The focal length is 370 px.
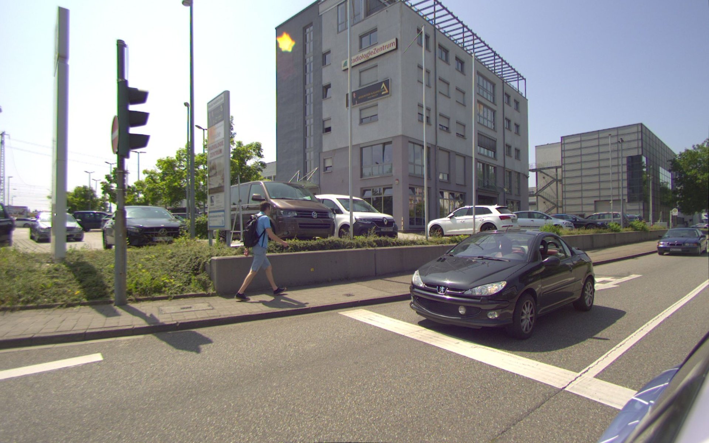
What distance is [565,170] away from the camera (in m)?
60.7

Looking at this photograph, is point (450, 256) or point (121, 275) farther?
point (121, 275)

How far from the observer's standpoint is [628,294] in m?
7.74

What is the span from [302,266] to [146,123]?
391cm

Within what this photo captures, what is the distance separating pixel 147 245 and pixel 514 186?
41.6 m

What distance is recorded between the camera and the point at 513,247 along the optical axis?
701 cm

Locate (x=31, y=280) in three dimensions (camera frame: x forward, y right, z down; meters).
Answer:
(5.95, -5.17, 0.99)

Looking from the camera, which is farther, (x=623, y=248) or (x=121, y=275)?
(x=623, y=248)

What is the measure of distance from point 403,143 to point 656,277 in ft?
59.6

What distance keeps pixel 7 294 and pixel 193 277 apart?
2566mm

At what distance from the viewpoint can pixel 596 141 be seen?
5741 cm

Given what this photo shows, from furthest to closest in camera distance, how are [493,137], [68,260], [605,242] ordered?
1. [493,137]
2. [605,242]
3. [68,260]

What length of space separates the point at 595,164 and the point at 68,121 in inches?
2643

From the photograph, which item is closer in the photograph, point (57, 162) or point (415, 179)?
point (57, 162)

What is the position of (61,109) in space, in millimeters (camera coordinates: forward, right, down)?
(7346, -5774, -2073)

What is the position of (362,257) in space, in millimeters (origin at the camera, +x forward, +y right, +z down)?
(9096, 321, 954)

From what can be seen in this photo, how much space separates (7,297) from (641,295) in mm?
11334

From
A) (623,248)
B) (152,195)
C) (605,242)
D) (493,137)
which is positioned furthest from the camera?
(493,137)

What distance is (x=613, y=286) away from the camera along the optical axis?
8667 mm

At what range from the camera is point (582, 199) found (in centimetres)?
5877

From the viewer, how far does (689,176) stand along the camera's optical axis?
56543mm

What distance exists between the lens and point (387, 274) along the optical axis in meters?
9.49

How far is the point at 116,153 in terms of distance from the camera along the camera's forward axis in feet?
18.8
